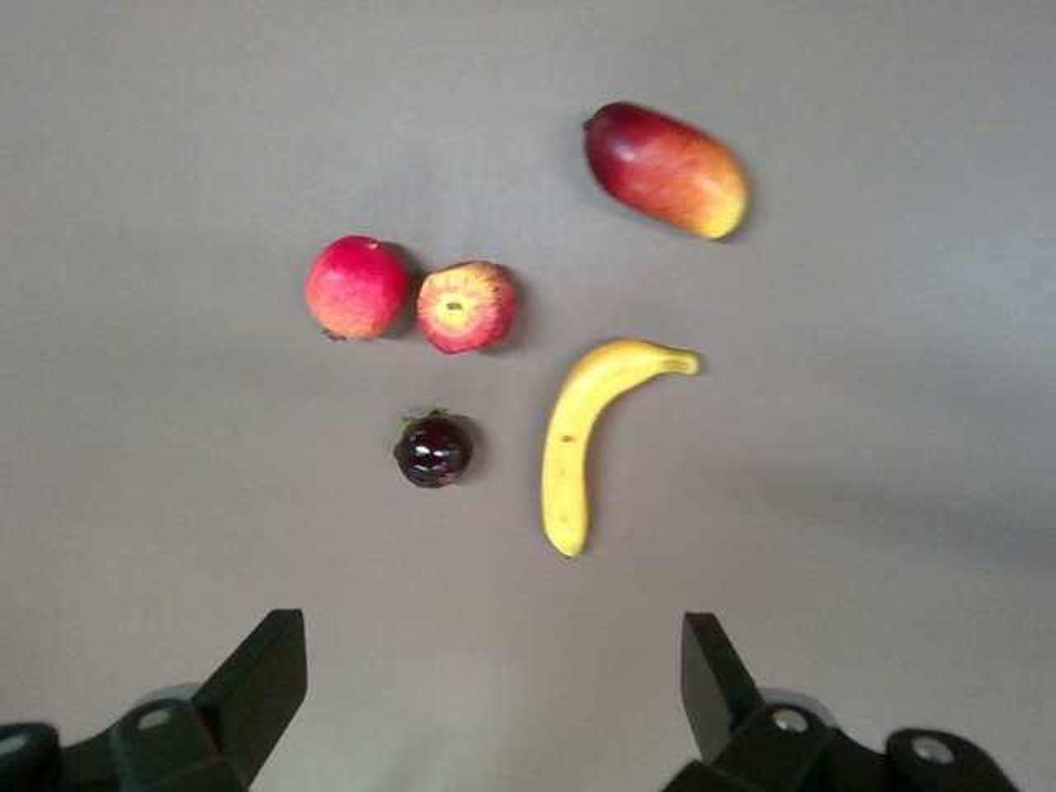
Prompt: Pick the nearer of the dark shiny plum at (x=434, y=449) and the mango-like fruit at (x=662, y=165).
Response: the mango-like fruit

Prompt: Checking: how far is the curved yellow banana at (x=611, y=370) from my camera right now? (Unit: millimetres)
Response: 472 mm

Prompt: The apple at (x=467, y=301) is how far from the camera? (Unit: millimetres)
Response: 458 mm

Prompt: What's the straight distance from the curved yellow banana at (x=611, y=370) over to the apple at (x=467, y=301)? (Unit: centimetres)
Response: 11.6 cm

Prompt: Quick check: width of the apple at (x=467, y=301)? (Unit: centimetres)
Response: 7.3 cm

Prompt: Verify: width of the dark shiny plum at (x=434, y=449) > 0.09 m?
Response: nope

